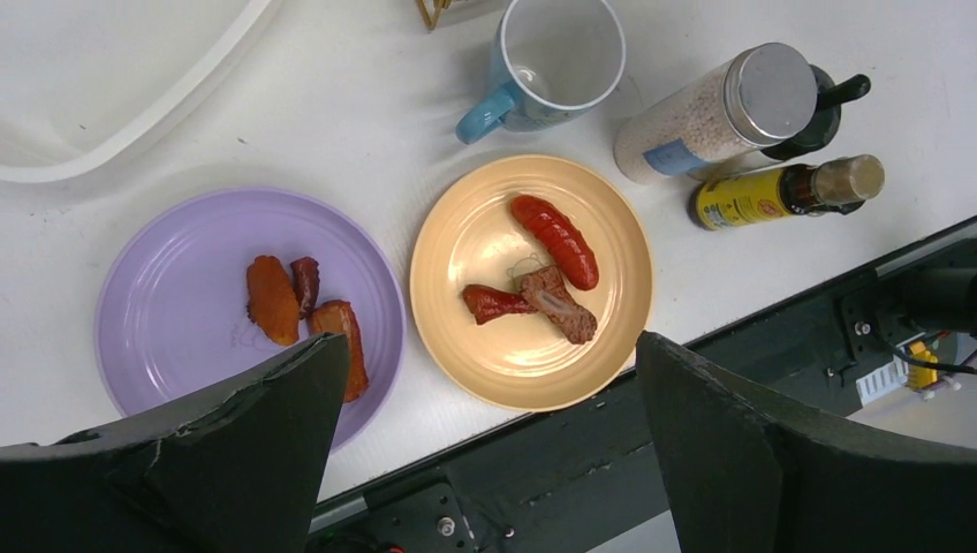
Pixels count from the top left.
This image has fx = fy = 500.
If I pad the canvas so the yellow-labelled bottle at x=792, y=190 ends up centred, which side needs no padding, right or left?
left
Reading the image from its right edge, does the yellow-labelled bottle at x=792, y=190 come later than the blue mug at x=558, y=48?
no
